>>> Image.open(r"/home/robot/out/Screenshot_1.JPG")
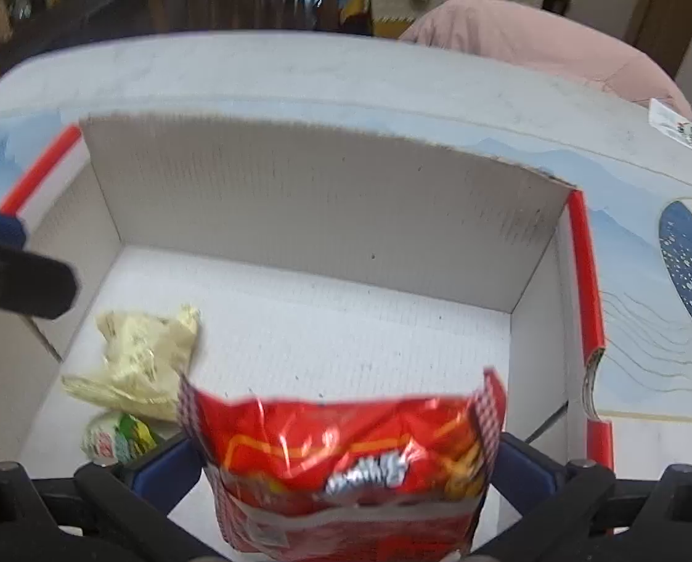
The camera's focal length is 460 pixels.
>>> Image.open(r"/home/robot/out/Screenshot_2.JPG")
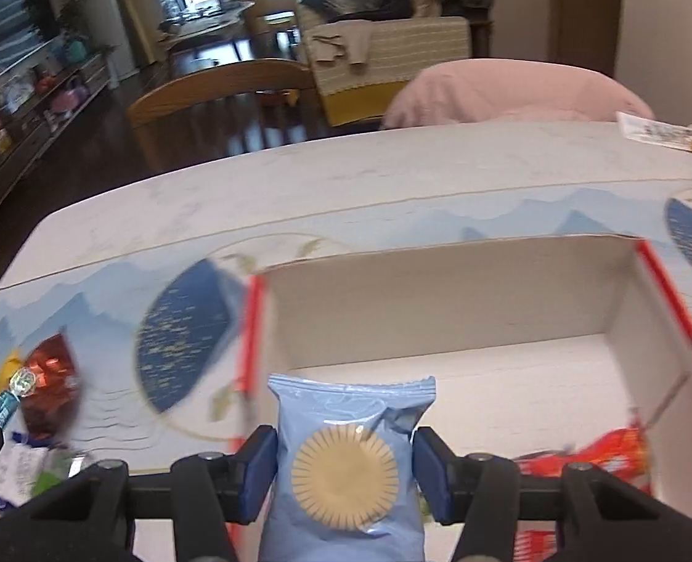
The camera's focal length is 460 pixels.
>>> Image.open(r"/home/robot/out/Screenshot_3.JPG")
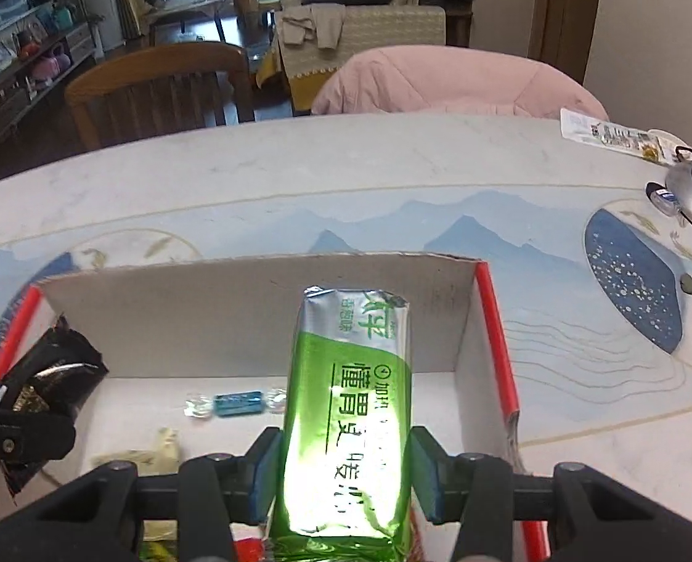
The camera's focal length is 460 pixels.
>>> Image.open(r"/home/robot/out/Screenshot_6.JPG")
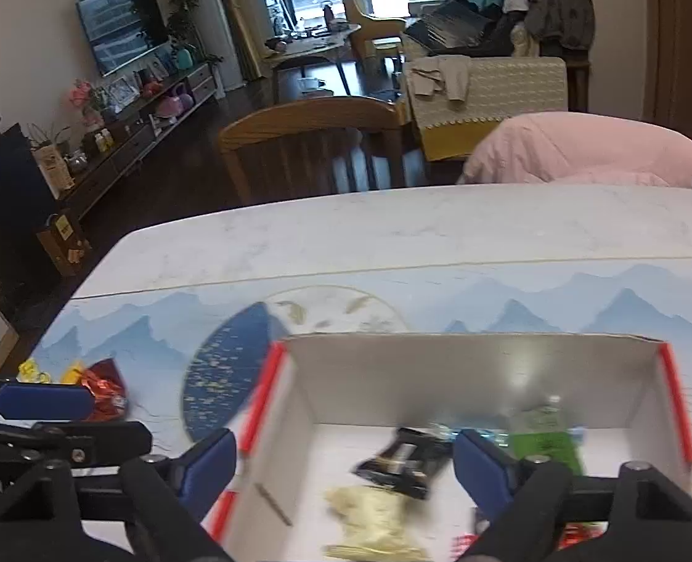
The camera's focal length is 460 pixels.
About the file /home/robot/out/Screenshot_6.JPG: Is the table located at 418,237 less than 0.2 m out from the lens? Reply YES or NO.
NO.

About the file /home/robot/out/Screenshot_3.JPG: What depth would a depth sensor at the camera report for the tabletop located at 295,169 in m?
0.505

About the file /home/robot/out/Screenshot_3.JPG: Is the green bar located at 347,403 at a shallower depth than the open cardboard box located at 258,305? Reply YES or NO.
YES.

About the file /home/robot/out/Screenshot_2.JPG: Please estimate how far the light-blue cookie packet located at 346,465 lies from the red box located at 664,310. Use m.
0.248

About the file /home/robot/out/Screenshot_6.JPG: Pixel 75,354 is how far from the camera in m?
0.538

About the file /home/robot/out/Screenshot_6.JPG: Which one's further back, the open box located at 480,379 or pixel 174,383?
pixel 174,383

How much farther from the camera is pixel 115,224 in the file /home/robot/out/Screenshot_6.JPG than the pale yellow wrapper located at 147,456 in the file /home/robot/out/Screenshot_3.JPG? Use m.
2.331

